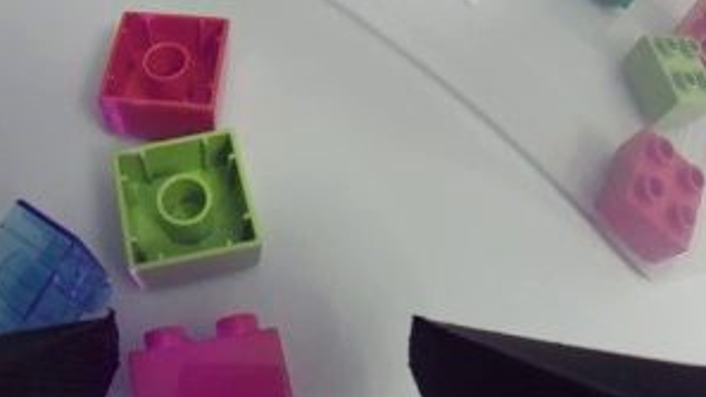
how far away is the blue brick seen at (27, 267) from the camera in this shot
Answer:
roughly 10.0 centimetres
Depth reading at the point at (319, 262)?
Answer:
roughly 14.8 centimetres
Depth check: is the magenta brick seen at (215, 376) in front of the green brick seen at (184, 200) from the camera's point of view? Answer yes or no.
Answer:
yes
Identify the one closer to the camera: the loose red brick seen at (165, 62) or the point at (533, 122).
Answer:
the loose red brick seen at (165, 62)
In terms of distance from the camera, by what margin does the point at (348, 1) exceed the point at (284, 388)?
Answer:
roughly 8.2 centimetres
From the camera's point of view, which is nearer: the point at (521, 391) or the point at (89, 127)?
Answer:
the point at (521, 391)
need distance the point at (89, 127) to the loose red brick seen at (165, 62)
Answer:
roughly 3.2 centimetres
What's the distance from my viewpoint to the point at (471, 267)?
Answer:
roughly 15.8 centimetres
